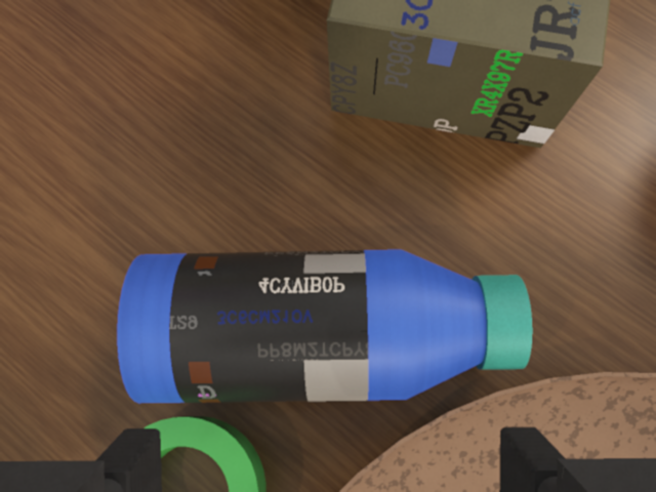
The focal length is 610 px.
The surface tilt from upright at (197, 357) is 61°.
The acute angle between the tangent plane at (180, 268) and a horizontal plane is 41°.
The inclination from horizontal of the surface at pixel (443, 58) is 90°.
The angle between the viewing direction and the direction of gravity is 15°.
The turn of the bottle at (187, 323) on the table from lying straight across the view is 1°.
